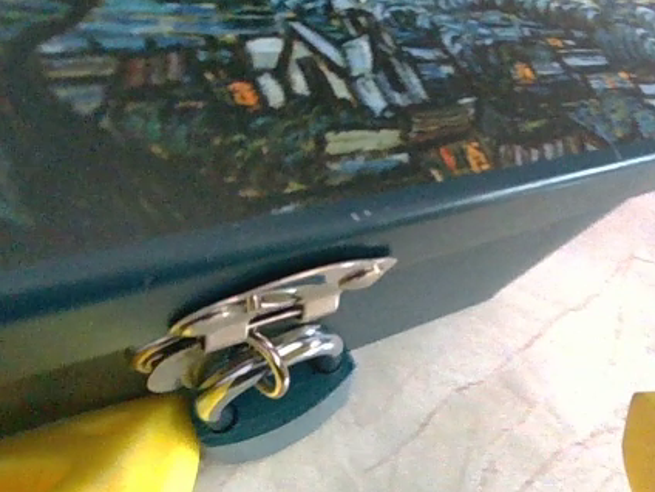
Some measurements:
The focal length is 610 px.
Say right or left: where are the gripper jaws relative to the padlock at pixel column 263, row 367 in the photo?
Right.
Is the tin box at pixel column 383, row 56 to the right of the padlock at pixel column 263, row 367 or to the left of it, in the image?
Right.
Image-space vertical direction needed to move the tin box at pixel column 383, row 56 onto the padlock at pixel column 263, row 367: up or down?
Down.
